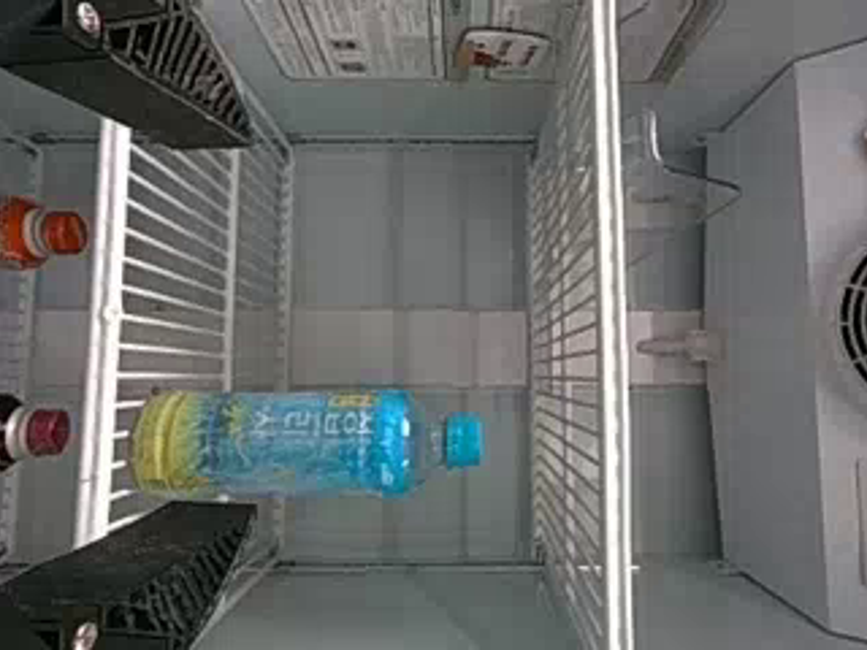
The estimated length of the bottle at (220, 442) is 21 centimetres.
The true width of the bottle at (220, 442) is 6 centimetres.
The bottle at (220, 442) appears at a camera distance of 35 centimetres.
